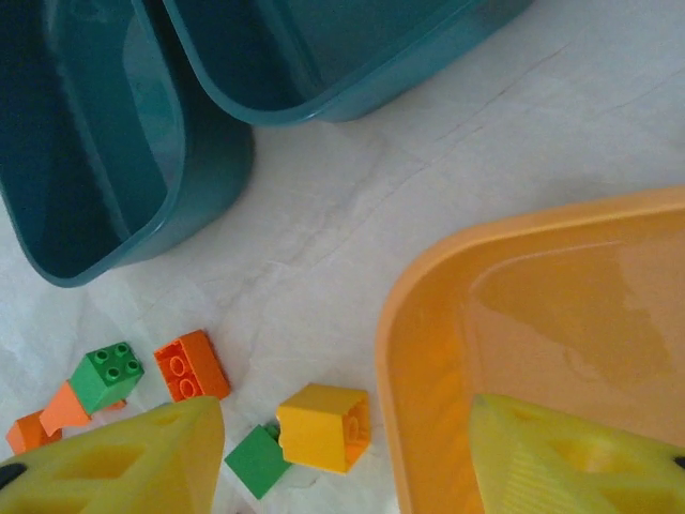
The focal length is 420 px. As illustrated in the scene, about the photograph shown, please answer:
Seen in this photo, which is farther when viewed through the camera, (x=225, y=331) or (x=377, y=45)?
(x=225, y=331)

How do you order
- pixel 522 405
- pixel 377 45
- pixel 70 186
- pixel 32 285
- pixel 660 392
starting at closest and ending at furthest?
pixel 522 405, pixel 660 392, pixel 377 45, pixel 70 186, pixel 32 285

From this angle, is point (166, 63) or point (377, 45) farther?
point (377, 45)

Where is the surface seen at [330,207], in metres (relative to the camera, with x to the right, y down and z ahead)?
(-0.004, -0.028, 0.231)

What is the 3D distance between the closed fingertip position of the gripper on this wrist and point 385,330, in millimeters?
62

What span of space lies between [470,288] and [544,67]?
100 mm

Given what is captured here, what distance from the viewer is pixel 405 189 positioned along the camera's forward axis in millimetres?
210

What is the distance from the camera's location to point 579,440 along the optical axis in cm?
6.9

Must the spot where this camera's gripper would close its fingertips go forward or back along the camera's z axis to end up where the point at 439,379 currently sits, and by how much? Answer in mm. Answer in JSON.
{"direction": "forward", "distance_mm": 92}

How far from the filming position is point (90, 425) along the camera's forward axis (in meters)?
0.37

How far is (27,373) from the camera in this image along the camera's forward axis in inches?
16.22

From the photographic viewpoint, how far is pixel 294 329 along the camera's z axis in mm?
252

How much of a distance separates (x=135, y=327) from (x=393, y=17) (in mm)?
277

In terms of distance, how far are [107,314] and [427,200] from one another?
275 millimetres

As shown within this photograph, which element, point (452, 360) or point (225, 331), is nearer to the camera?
point (452, 360)

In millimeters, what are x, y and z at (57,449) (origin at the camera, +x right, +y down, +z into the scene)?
(-46, 31, 68)

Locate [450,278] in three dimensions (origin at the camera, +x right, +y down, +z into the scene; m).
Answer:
(0.048, 0.009, 0.181)

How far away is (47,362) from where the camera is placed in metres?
0.39

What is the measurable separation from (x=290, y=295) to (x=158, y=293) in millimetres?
116

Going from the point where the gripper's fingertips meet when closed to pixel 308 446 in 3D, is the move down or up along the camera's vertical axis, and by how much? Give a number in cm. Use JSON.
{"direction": "down", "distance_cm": 6.3}

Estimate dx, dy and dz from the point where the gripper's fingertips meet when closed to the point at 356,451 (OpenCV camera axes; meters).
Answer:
(0.009, 0.068, 0.131)

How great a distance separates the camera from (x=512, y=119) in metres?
0.18

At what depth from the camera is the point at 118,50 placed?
0.29 meters

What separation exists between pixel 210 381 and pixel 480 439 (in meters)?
0.22

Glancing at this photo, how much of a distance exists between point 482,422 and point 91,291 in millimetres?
349

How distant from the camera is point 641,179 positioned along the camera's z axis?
16.4cm

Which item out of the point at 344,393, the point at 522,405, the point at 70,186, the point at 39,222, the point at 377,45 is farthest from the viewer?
the point at 70,186
